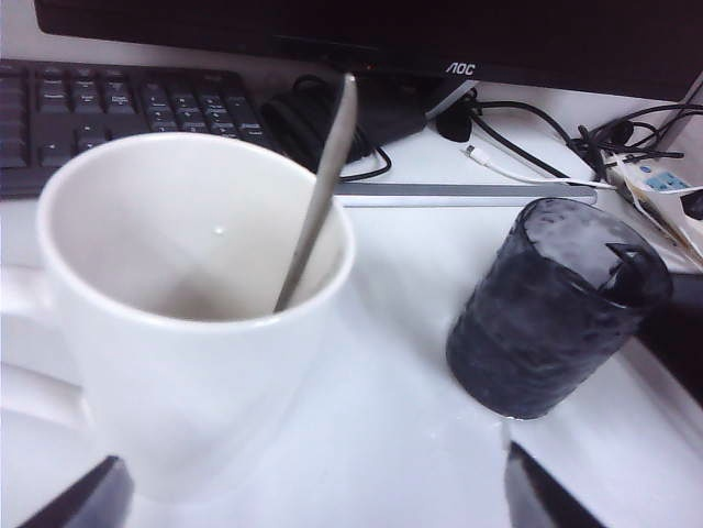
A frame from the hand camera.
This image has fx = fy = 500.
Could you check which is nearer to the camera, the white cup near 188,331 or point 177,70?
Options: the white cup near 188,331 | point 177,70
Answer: the white cup near 188,331
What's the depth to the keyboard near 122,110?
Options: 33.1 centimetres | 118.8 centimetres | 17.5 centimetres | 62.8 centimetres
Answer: 33.1 centimetres
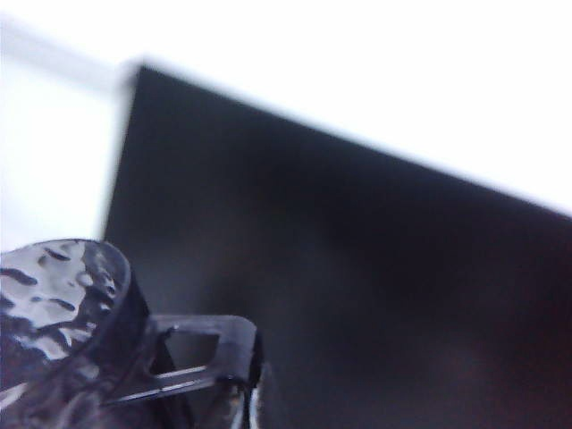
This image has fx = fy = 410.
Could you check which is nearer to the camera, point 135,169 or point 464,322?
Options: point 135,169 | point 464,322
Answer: point 464,322
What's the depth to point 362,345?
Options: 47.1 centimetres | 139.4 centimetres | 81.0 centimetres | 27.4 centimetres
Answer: 27.4 centimetres
